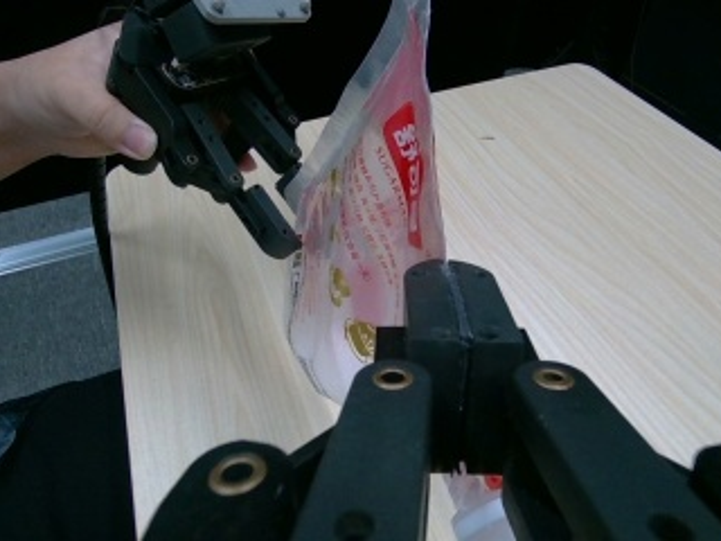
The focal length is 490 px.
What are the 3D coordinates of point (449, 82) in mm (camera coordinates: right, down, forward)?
(280, -589, 1510)

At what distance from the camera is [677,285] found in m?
0.37

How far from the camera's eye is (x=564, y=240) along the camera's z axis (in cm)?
41.0

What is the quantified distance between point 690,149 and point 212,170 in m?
0.49

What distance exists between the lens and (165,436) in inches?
12.44

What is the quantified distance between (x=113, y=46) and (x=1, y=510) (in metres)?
0.32

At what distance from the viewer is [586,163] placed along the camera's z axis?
0.48 m

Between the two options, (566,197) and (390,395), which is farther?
(566,197)

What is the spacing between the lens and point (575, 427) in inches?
2.39

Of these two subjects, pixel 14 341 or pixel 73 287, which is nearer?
pixel 14 341

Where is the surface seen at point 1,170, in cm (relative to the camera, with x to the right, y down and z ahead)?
(-23.2, -6.5, 33.7)

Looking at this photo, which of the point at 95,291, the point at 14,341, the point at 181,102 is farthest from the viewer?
the point at 95,291

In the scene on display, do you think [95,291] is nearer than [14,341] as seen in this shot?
No

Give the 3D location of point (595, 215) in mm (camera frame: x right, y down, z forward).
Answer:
(215, -50, 428)

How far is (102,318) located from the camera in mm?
1149

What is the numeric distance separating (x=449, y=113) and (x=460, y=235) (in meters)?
0.20

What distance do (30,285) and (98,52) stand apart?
1.17m

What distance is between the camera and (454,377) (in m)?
0.08

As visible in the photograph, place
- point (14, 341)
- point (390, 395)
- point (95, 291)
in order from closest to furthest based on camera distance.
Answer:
point (390, 395), point (14, 341), point (95, 291)

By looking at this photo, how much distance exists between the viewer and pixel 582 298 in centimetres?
36.8

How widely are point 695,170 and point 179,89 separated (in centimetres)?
48.1

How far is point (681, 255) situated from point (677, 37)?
1.25 metres

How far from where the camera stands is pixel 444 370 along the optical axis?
81mm
